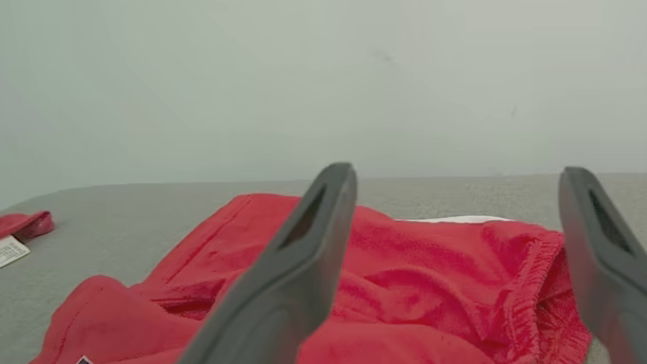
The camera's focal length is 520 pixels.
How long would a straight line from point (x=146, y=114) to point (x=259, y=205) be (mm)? 502 millimeters
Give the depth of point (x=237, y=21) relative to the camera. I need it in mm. 744 millimeters
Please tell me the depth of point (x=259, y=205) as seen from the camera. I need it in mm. 438 millimeters
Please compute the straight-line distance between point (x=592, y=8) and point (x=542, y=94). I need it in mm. 117 millimeters
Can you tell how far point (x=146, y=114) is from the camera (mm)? 876 millimeters
